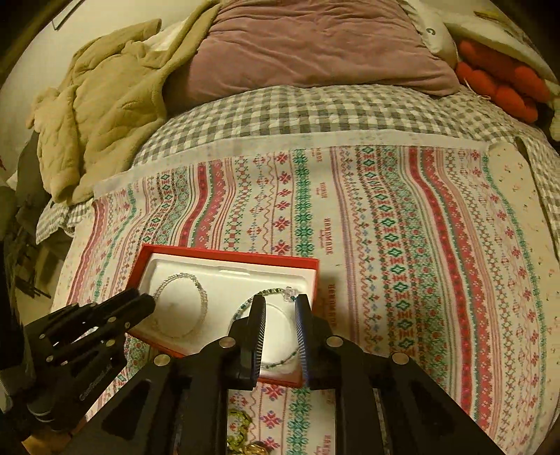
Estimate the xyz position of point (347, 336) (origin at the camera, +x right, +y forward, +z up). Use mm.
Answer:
(58, 170, -78)

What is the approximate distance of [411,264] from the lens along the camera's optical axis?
0.187 m

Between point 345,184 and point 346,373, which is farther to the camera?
point 345,184

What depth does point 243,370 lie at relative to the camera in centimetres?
7.0

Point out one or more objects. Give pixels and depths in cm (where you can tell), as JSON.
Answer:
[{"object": "red box", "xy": [228, 253], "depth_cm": 17.4}, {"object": "patterned cloth", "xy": [402, 228], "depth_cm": 20.6}, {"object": "green bead bracelet", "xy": [269, 291]}, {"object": "clear bead bracelet", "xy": [201, 290]}]

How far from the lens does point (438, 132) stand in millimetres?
252

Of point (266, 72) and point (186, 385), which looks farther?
point (266, 72)

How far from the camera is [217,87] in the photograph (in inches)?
15.99

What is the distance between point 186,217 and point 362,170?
0.253 m

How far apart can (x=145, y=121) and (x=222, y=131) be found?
1.009ft

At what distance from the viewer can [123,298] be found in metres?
0.147

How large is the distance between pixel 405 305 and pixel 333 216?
0.119m

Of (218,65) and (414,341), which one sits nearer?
(414,341)

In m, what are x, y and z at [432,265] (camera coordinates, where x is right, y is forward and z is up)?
(0.154, 0.181, -0.019)

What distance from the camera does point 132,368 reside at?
17.6 centimetres

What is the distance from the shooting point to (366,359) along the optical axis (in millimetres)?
71

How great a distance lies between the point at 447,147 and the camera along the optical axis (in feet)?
0.731

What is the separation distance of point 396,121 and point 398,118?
1.1cm
